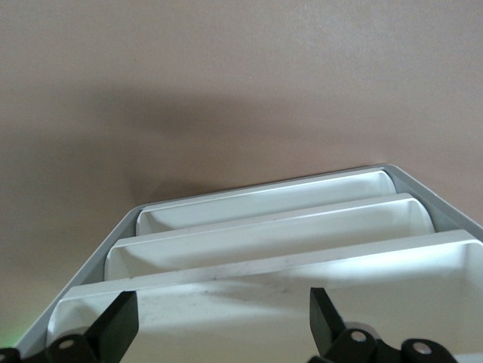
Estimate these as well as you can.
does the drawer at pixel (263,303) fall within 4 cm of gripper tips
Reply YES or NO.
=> YES.
